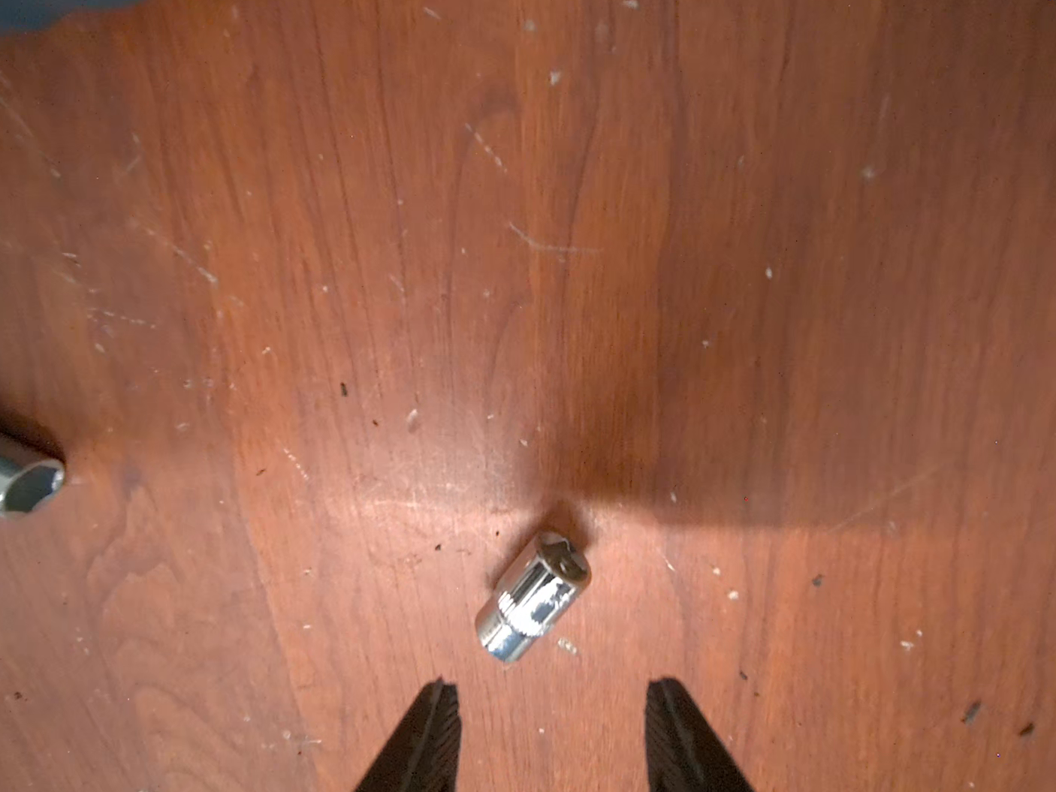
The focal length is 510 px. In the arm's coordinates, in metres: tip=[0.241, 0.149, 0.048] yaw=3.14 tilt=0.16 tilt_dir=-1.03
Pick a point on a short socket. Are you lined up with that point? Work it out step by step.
Short socket: pixel (547, 578)
Going straight down, the gripper lands at: (578, 584)
Gap right in the image ≈ -0.006 m
Gap up in the image ≈ 0.012 m
Image right, in the arm's axes = (cos(yaw), sin(yaw)) = (cos(3.14), sin(3.14)) = (-1.000, 0.002)
Image up, in the arm's axes = (-sin(yaw), cos(yaw)) = (-0.002, -1.000)
Move = gap right * image right + gap up * image up = -0.006 * (-1.000, 0.002) + 0.012 * (-0.002, -1.000) = (0.006, -0.012) m
New position = tip + move = (0.241, 0.149) + (0.006, -0.012) = (0.247, 0.137) m
Length of the move = sqrt(0.006^2 + (-0.012)^2) = 0.013 m
Lined up (within 0.02 m)? 0.013 < 0.02, so yes
